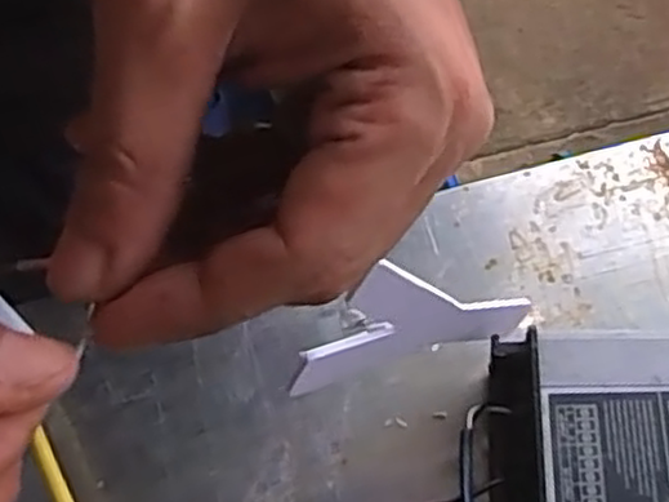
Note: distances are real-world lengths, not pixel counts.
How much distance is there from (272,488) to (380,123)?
254 millimetres

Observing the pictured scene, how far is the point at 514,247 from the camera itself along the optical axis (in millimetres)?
432

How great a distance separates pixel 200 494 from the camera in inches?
15.39

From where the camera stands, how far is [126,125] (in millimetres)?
181

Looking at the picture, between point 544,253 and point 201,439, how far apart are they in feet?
0.586

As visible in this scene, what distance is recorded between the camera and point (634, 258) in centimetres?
42.6

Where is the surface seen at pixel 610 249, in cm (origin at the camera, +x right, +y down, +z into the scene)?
(13.6, -0.1, 42.7)

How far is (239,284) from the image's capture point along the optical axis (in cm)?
18.0

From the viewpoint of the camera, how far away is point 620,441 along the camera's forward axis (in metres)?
0.334

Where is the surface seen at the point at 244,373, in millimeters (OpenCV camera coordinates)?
(-38, 55, 415)

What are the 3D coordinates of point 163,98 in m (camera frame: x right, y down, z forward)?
(-0.032, -0.029, 0.181)

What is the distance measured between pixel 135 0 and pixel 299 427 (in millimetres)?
259

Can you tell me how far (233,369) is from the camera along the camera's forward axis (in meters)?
0.416

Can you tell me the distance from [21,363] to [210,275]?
0.119 feet

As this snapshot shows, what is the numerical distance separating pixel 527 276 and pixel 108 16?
284 mm

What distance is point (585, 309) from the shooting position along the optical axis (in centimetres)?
41.1

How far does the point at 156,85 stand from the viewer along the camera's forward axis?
0.180m

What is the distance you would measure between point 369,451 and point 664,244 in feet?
0.578
